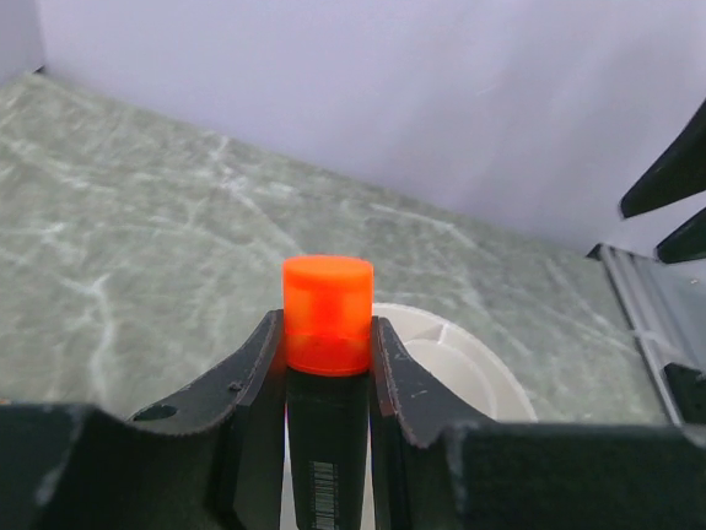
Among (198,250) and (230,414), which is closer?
(230,414)

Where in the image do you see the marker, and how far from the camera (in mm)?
[327, 377], 135 mm

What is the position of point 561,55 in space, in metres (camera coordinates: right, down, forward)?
(0.210, -0.211, 0.481)

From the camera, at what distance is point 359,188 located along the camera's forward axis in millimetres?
552

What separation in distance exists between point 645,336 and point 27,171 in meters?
0.63

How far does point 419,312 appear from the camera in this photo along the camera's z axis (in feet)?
0.99

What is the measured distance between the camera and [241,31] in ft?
1.61

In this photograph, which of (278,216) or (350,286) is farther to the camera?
(278,216)

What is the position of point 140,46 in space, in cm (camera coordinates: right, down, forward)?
(-22.7, -23.4, 51.1)

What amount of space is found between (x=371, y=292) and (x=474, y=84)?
43.5 cm

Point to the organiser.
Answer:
(491,377)

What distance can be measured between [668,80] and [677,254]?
374mm

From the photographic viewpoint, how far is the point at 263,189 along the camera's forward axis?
1.628ft

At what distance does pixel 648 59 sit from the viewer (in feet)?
1.57

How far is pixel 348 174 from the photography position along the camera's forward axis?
22.96 inches

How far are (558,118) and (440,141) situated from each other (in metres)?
0.13

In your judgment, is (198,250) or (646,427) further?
(198,250)

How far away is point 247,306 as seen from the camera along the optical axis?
1.262 feet

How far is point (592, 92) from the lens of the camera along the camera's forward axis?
50.3 centimetres
